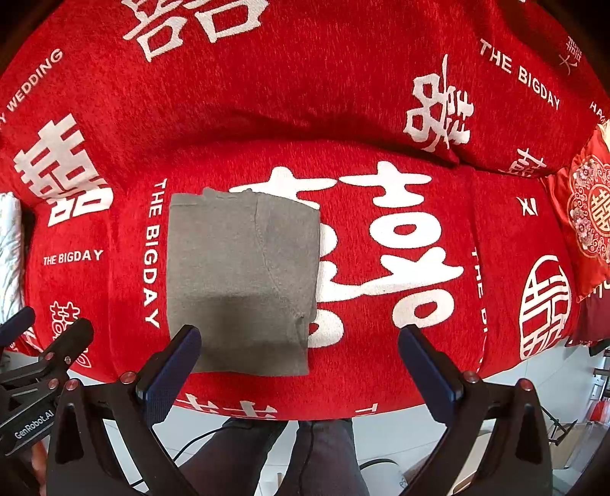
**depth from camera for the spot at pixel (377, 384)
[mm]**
327 mm

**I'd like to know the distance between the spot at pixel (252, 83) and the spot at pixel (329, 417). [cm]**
56 cm

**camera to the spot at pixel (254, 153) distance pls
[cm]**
42 cm

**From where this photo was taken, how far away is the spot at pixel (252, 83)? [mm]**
274 mm

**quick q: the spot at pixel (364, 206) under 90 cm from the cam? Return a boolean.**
true

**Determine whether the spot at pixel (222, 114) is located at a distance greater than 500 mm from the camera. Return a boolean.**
false

